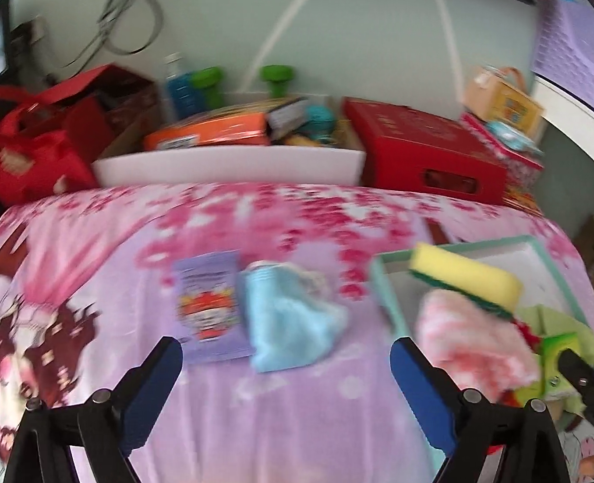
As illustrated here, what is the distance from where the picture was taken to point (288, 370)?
183 millimetres

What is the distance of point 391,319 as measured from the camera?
212 mm

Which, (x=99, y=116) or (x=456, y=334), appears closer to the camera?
(x=456, y=334)

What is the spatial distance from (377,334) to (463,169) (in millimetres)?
395

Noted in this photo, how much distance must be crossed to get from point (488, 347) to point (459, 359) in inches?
0.74

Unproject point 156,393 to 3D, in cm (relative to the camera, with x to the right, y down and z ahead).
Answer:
(-4.9, 5.3, 7.4)

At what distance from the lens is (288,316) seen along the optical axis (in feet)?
0.63

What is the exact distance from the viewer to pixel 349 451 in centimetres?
14.0

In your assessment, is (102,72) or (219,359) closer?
(219,359)

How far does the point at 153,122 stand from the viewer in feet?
1.69

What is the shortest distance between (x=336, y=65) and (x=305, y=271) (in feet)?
1.72

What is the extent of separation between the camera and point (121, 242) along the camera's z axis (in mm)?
254

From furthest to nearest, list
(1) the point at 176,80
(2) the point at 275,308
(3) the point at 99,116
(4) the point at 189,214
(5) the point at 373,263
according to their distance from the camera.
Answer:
(1) the point at 176,80 → (3) the point at 99,116 → (4) the point at 189,214 → (5) the point at 373,263 → (2) the point at 275,308

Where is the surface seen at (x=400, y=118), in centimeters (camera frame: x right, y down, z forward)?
(21.3, -25.6, 48.8)

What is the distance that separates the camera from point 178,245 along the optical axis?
256 millimetres

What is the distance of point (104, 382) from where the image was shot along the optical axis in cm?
14.9

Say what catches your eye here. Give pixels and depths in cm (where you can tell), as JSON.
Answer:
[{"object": "purple packet", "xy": [211, 310], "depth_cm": 19.2}, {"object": "blue cloth", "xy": [290, 319], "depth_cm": 19.1}, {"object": "red bag", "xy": [23, 148]}, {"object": "long white box", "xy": [229, 166], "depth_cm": 35.1}, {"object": "red carton", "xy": [426, 157], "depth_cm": 41.4}]

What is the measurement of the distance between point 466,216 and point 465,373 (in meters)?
0.28
